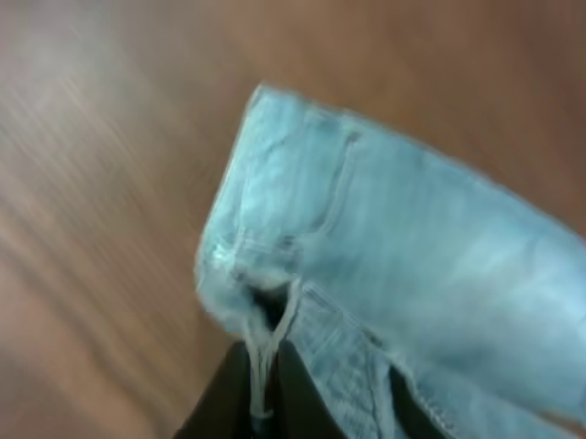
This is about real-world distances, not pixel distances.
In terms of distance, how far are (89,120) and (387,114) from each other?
9.95 inches

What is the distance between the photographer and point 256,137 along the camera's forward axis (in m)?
0.318

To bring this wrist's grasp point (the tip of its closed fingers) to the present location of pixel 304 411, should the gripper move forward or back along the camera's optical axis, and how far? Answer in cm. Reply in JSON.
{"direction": "back", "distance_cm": 3.3}

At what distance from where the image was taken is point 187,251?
29.5cm

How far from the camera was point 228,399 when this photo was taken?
66 millimetres

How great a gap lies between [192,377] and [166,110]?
203mm

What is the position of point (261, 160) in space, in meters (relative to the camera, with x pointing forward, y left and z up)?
(0.320, 0.026, 0.048)

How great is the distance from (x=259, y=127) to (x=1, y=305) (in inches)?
8.76

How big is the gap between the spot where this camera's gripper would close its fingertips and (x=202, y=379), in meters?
0.234

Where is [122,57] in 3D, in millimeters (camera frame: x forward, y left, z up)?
(275, 122, 116)

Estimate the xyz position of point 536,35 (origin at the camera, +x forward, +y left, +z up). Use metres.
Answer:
(0.454, -0.268, 0.203)

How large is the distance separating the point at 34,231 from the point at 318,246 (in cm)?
21.4

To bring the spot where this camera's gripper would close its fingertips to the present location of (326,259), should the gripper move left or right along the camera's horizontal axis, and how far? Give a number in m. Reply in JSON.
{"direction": "right", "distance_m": 0.036}

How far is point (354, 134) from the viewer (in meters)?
0.356

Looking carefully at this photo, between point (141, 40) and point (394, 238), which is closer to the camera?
point (141, 40)

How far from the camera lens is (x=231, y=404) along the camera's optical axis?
0.212 ft

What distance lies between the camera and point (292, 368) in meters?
0.077

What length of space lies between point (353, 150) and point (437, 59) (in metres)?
0.136

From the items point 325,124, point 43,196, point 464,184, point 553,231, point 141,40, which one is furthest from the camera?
point 553,231

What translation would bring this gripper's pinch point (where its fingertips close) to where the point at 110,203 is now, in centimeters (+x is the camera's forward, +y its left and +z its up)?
(17.7, 12.2, 4.6)

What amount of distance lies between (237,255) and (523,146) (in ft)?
1.116

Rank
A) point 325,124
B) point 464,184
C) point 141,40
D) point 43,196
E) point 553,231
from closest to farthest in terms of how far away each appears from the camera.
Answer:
point 43,196 < point 141,40 < point 325,124 < point 464,184 < point 553,231

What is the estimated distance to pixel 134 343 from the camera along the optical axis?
0.920 ft

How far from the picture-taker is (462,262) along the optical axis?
0.409 m

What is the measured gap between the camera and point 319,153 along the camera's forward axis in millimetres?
342

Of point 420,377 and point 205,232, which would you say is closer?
point 205,232
